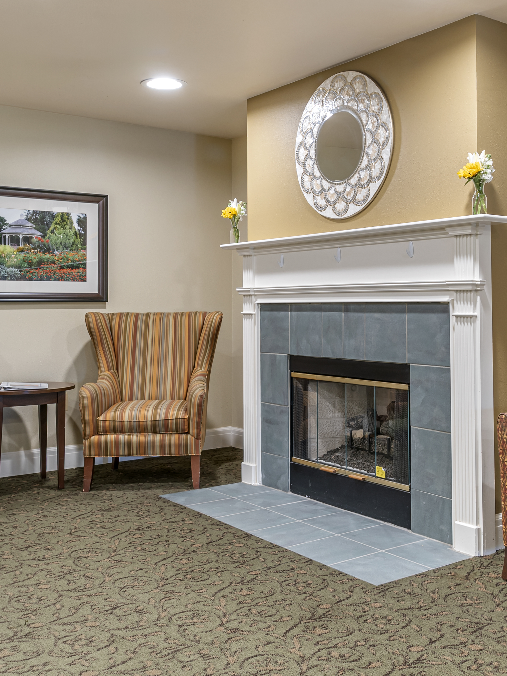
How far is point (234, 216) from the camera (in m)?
4.535
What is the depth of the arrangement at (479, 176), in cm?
316.5
